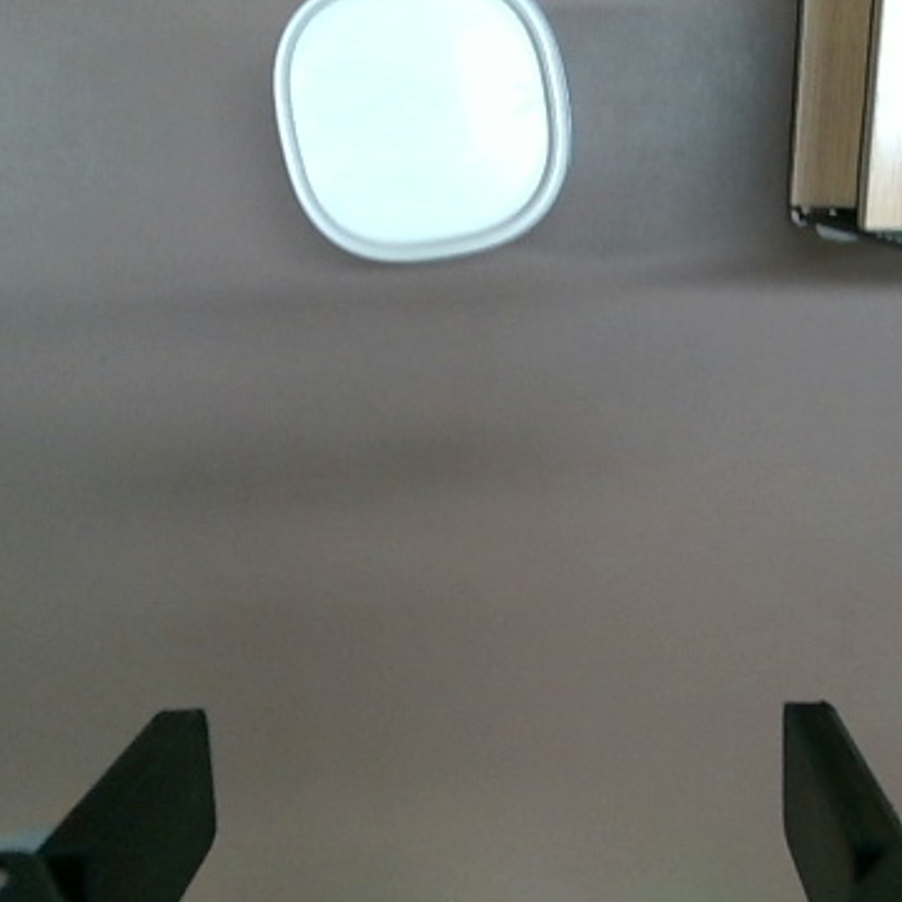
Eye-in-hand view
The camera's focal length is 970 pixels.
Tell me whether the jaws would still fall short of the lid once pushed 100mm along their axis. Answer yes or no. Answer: Yes
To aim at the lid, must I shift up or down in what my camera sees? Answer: Up
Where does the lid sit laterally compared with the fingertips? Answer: 59mm to the left
